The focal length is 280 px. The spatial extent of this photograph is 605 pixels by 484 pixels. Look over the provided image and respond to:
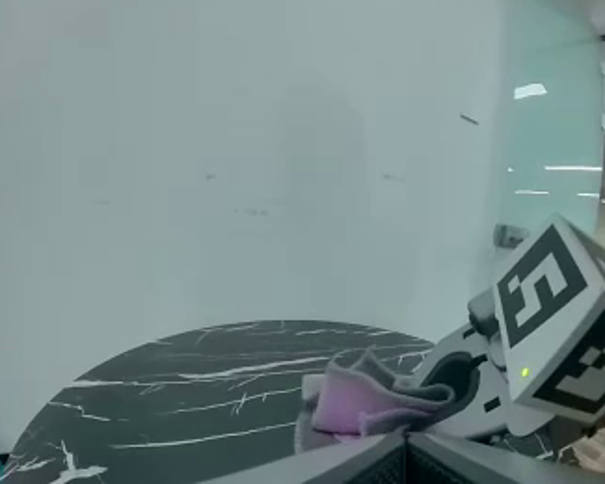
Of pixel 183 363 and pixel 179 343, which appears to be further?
pixel 179 343

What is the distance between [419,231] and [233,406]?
2.389 ft

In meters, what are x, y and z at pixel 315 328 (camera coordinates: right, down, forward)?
(0.026, 0.218, 0.707)

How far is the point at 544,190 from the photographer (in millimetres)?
935

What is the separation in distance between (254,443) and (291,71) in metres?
0.853

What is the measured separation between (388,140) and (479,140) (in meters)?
0.375

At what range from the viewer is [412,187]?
2.782ft

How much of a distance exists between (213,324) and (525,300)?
0.763 metres

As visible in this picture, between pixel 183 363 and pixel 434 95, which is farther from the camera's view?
pixel 434 95

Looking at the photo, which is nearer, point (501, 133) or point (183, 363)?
point (183, 363)

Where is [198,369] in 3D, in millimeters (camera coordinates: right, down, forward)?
(-198, 218, 491)

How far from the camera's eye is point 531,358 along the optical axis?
0.084 meters

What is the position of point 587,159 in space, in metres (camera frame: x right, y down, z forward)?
(1.374, -0.525, 0.964)

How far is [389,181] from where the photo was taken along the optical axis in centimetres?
83.5

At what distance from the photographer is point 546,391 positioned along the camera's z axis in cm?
7.7

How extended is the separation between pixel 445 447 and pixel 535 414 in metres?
0.070

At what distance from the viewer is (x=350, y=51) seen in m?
0.797

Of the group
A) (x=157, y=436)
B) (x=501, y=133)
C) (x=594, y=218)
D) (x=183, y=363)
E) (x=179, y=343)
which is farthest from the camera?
(x=594, y=218)

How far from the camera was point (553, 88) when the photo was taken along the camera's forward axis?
916 millimetres

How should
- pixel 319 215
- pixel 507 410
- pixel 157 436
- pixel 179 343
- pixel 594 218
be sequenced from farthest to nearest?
pixel 594 218 → pixel 319 215 → pixel 179 343 → pixel 157 436 → pixel 507 410

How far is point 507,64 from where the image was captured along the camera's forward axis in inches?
34.74

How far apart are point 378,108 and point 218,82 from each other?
0.447 m

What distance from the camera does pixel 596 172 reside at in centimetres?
98.1
